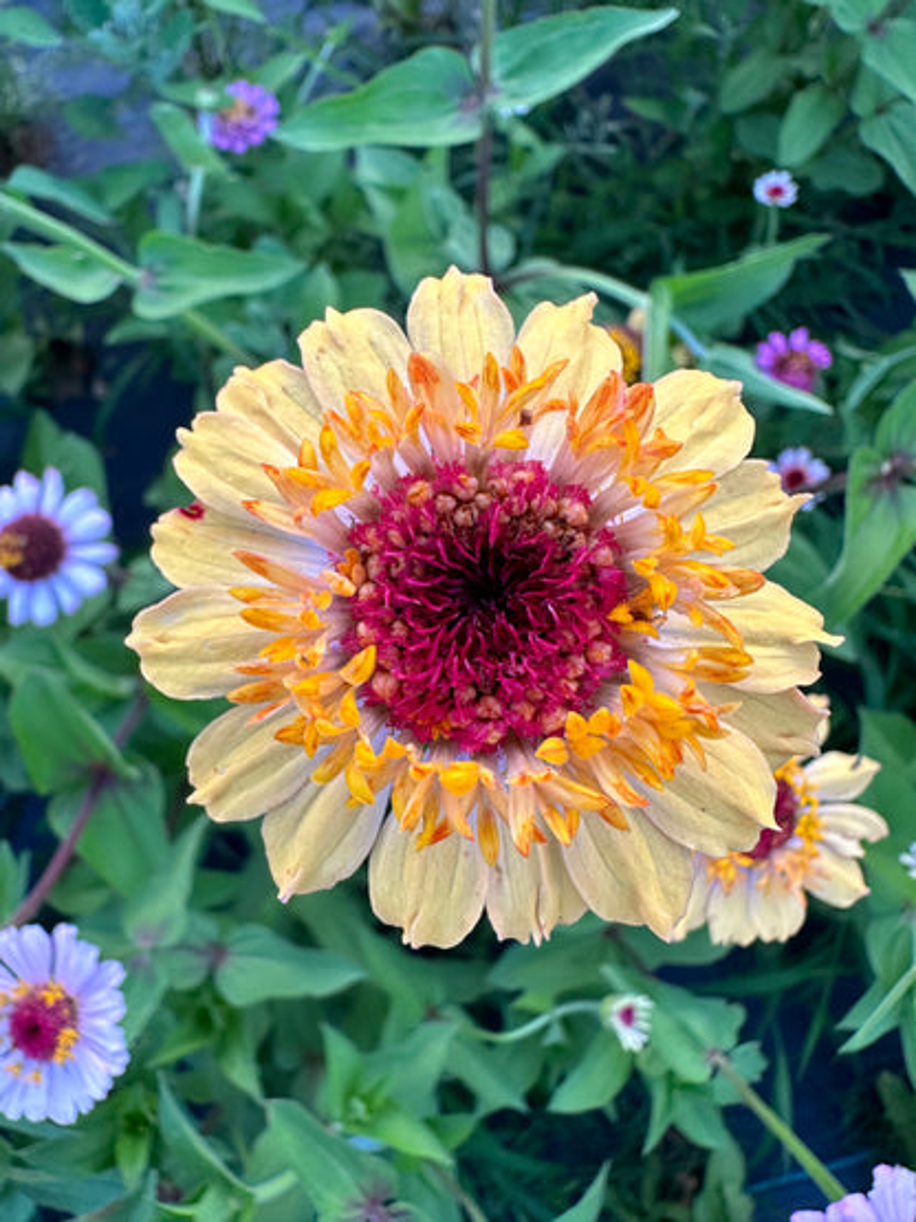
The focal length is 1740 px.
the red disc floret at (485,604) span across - 31 mm
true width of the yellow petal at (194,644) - 11 mm
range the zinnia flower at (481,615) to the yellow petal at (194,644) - 32 mm
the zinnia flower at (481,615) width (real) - 76 mm
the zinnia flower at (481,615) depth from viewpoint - 193 mm
